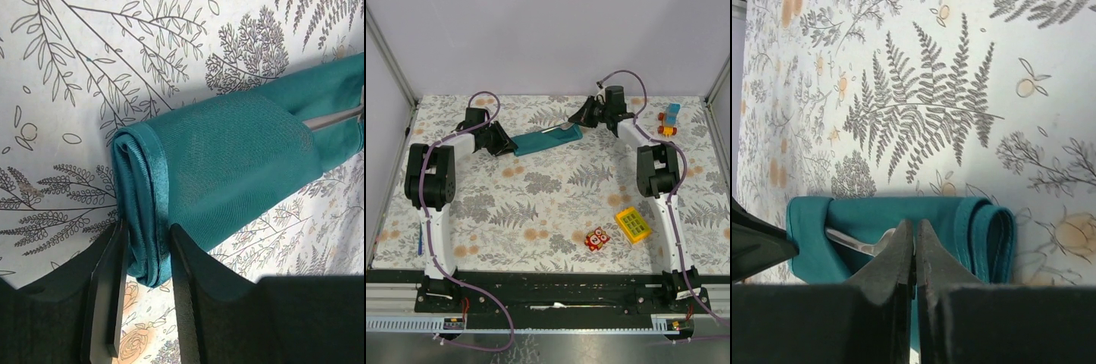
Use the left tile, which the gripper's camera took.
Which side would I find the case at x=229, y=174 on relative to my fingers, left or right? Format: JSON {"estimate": "right"}
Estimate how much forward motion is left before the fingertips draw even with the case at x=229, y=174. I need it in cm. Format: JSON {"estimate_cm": 2.6}
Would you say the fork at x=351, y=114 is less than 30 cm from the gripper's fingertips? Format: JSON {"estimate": true}
